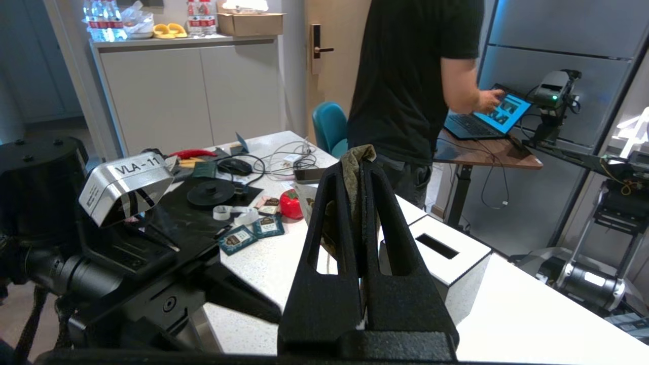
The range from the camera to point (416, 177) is 1.20 meters.
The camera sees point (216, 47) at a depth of 2.13 meters.
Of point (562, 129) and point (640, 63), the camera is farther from point (562, 129).
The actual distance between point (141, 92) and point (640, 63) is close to 2.59 meters.
